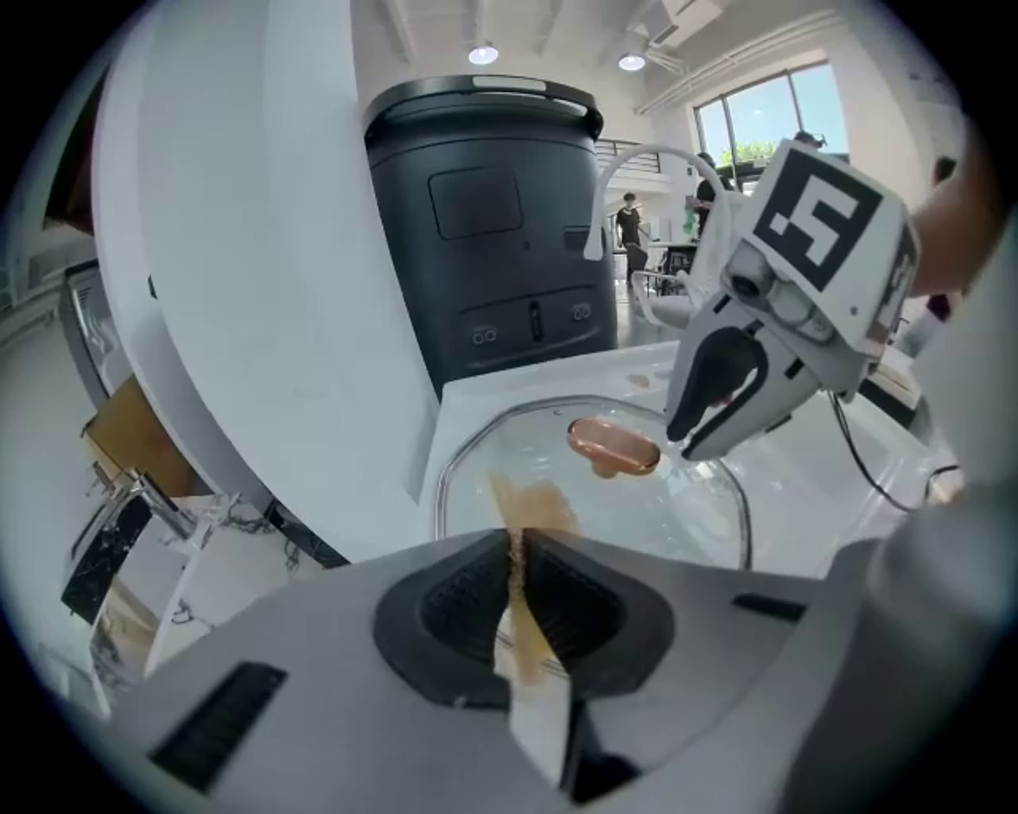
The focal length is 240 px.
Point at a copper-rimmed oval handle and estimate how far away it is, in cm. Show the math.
Pixel: (613, 447)
Opposite edges: (567, 434), (653, 468)
Size in pixels = √((653 − 567)² + (468 − 434)²) = 92 px
Physical size ≈ 6.9 cm
Depth = focal length × physical size / size in pixels = 240 × 6.9 / 92 = 18.0 cm
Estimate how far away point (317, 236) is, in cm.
15.3
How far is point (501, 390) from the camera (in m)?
0.394
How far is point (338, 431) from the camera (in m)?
0.205
